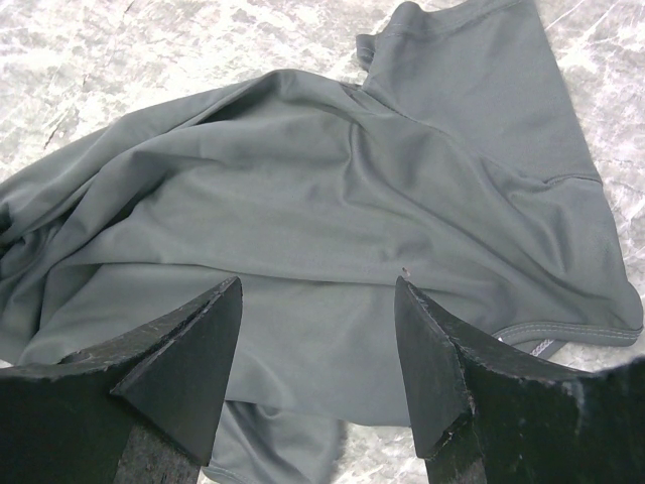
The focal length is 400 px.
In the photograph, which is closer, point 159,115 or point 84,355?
point 84,355

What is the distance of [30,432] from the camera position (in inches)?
1.99

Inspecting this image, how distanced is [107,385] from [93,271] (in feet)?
0.92

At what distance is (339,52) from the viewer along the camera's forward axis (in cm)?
30.8

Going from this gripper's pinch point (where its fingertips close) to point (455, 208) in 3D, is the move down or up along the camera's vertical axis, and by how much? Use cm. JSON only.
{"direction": "up", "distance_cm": 4.1}

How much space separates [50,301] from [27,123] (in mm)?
177

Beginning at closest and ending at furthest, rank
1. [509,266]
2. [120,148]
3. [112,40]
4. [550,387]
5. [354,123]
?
1. [550,387]
2. [509,266]
3. [354,123]
4. [120,148]
5. [112,40]

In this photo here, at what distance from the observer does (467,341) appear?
0.09 meters

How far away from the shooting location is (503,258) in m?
0.27

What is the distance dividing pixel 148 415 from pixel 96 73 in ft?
1.23

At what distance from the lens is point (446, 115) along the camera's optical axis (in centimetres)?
28.7

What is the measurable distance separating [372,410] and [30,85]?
41.4 cm

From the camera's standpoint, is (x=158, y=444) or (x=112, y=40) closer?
(x=158, y=444)

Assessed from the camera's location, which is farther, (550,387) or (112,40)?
(112,40)

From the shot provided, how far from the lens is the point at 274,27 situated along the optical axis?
0.32 m

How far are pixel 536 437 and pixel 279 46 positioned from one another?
329 mm

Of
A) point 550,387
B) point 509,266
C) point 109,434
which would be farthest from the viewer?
point 509,266

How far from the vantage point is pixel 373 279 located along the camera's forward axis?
0.29 metres

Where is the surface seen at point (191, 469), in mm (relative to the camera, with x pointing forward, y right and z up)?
(98, -35, -57)

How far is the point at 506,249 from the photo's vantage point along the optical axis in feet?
0.89

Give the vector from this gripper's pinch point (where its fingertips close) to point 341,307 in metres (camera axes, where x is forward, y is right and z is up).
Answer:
(0.142, 0.013, -0.031)

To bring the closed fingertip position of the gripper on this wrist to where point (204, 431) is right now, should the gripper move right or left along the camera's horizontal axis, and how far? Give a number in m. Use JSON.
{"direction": "left", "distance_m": 0.029}

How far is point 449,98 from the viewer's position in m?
0.29

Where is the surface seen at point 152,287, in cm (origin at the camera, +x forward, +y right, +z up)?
(29.3, -13.2, -3.5)

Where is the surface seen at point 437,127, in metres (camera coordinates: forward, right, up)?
(0.288, 0.078, 0.082)

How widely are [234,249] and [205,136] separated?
8.9cm

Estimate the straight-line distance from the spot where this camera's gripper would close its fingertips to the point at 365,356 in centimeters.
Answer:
15.4
